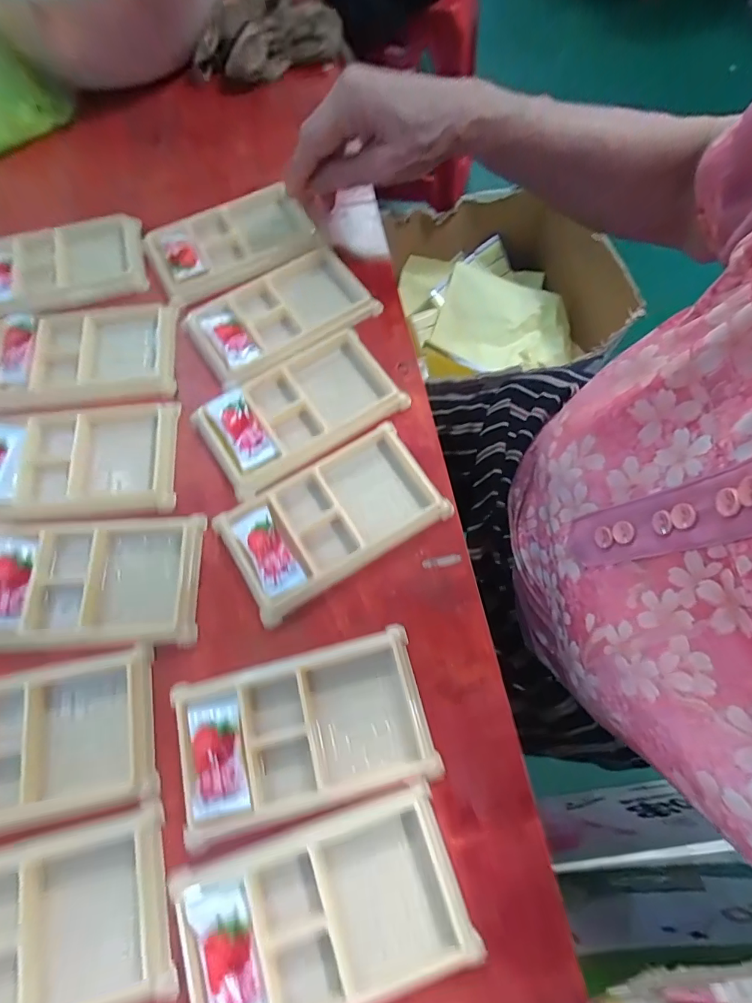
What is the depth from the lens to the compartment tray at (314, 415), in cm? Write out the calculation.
Edges: (215, 460), (379, 365)
Physical size parallel to the image plane ≈ 13.5 cm
Size in pixels = √((379 − 215)² + (460 − 365)²) = 190 px
Focal length ≈ 460 px
Depth = focal length × physical size / size in pixels = 460 × 13.5 / 190 = 32.7 cm
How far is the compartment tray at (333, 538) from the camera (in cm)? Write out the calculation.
Edges: (241, 575), (417, 463)
Physical size parallel to the image plane ≈ 13.5 cm
Size in pixels = √((417 − 241)² + (575 − 463)²) = 209 px
Depth = focal length × physical size / size in pixels = 460 × 13.5 / 209 = 29.7 cm
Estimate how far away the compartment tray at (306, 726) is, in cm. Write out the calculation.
Edges: (182, 772), (422, 703)
Physical size parallel to the image plane ≈ 13.8 cm
Size in pixels = √((422 − 182)² + (772 − 703)²) = 250 px
Depth = focal length × physical size / size in pixels = 460 × 13.8 / 250 = 25.4 cm
